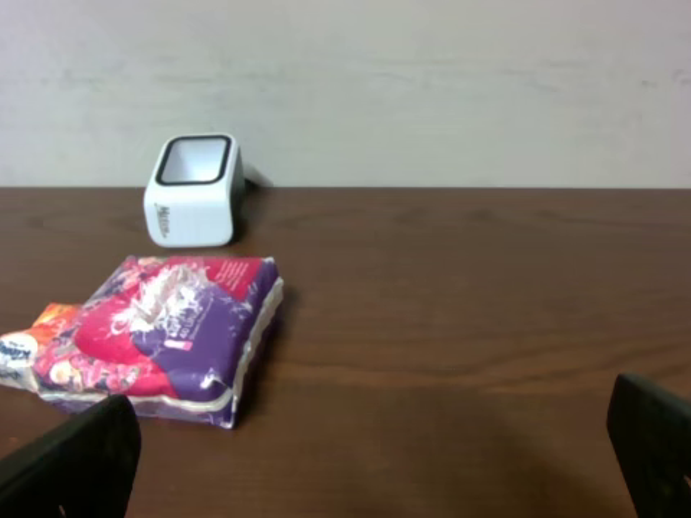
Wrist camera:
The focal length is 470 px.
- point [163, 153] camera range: 51.4 centimeters
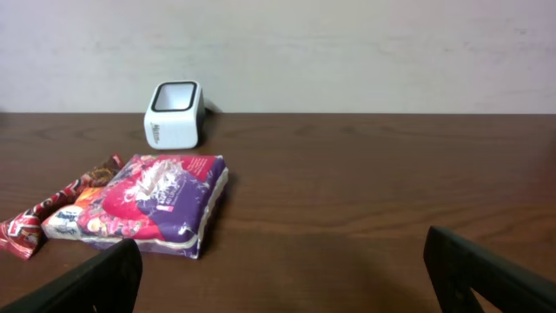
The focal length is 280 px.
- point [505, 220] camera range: 32.8 centimeters
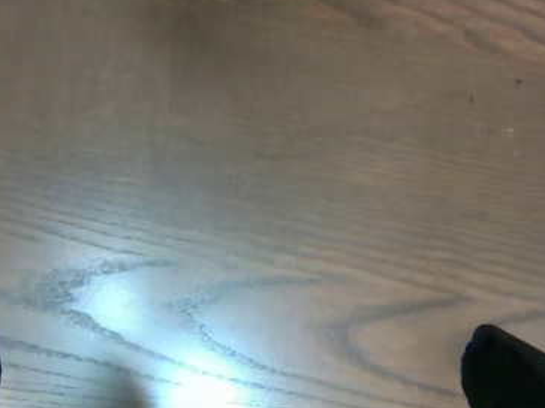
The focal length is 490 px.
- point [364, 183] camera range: 35.2 centimeters
